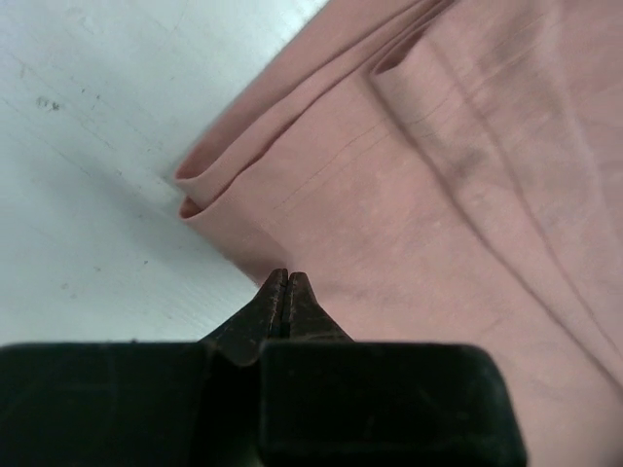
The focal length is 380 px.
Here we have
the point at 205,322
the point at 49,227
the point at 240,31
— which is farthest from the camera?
the point at 205,322

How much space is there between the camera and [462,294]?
0.593ft

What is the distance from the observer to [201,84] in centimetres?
12.4

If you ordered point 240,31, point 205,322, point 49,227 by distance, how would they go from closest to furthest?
1. point 240,31
2. point 49,227
3. point 205,322

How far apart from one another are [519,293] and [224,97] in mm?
163

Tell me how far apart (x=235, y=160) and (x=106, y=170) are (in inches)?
1.77

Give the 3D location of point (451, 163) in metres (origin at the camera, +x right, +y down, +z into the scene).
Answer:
(0.057, -0.029, 0.149)

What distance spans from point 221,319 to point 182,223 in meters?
0.048

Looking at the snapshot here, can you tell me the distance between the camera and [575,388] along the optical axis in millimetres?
227

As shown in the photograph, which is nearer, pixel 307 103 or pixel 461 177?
pixel 307 103

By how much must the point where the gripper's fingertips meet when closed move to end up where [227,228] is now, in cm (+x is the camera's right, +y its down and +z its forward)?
(-2.4, -2.0, -0.3)

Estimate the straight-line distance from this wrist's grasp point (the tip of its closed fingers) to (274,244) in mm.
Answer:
16

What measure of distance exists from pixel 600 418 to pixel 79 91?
330 mm

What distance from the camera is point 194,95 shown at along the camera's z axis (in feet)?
0.410

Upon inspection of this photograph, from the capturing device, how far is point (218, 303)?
6.44 inches

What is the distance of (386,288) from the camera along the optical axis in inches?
6.76

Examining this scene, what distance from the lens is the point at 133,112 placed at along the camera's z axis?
0.125 metres

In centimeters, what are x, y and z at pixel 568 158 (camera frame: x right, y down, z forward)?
(10.8, -3.2, 15.5)

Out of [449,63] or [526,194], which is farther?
[526,194]

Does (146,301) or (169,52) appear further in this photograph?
(146,301)

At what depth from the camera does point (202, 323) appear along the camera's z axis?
16.7cm

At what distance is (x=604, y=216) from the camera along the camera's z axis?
0.169 meters

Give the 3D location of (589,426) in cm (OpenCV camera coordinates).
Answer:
(18.4, 12.2, 24.4)

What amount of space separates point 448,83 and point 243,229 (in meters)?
0.090

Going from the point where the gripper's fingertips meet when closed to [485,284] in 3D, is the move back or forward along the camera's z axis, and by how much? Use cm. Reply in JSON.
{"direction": "forward", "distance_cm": 3.2}

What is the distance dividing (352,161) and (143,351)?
122 mm

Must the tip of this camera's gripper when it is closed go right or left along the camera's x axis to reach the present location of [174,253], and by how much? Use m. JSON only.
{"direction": "left", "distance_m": 0.046}
